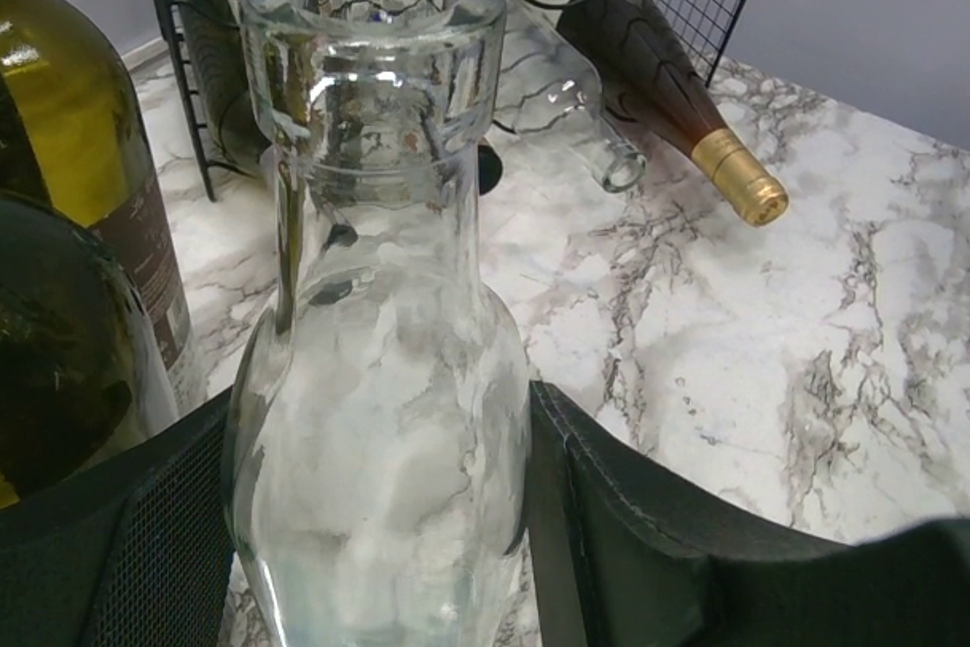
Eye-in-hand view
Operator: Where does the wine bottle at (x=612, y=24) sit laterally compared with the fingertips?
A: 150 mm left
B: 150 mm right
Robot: B: 150 mm right
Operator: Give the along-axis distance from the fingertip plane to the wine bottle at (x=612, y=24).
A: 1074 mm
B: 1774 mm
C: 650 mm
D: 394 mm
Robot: D: 394 mm
